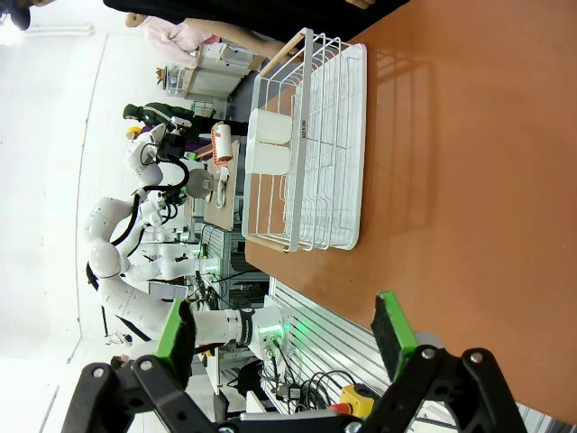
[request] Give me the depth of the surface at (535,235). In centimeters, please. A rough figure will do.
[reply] 29
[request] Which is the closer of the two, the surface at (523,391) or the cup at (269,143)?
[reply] surface at (523,391)
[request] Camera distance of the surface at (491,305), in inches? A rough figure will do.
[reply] 13
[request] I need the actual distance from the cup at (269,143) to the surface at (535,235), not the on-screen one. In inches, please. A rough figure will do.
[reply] 23
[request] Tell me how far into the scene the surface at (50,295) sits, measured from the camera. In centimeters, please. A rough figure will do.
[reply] 271
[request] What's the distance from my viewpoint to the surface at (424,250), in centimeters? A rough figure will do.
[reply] 46
